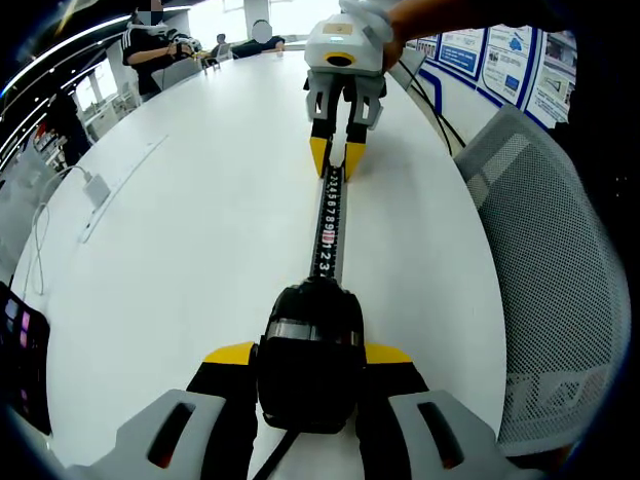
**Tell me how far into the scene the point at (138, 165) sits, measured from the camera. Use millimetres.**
303

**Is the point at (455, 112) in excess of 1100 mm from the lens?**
Yes

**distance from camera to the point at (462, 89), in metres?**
1.789

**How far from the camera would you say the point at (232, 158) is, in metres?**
0.288

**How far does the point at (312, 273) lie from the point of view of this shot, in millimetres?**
186

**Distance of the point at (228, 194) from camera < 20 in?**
Yes

